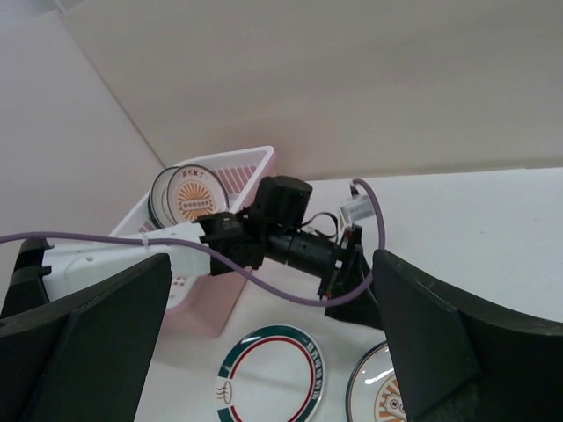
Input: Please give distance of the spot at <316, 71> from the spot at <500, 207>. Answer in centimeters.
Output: 42.8
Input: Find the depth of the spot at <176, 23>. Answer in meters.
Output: 0.729
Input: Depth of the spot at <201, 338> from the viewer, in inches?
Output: 25.1
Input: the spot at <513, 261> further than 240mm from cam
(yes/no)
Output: Yes.
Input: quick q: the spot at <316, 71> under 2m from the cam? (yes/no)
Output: Yes.
